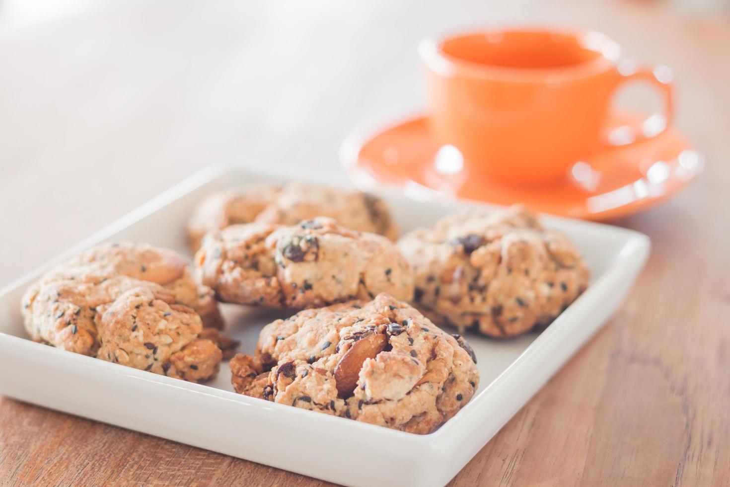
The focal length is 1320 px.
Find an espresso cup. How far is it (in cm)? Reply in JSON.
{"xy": [533, 100], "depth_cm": 49.3}
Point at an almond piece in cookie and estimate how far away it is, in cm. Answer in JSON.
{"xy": [356, 362], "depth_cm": 35.9}
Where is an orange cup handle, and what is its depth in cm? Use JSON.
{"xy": [652, 121], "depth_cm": 53.4}
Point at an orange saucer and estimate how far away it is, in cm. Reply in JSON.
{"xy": [565, 198], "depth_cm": 50.1}
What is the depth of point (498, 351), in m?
0.406
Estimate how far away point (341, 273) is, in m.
0.386
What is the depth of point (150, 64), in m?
0.651
